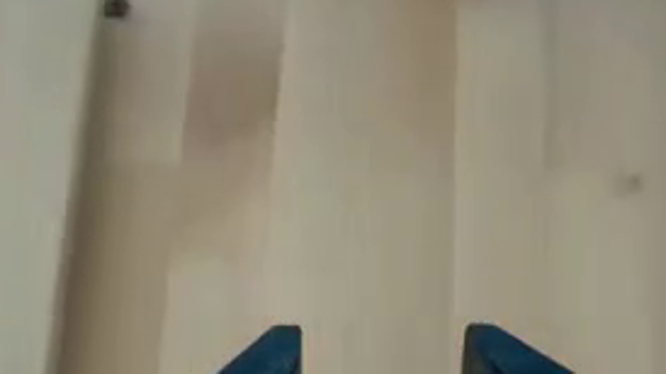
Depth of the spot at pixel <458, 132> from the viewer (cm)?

40.8 cm

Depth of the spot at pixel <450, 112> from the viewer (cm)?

41.1 cm

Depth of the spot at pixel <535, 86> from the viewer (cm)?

41.7 cm

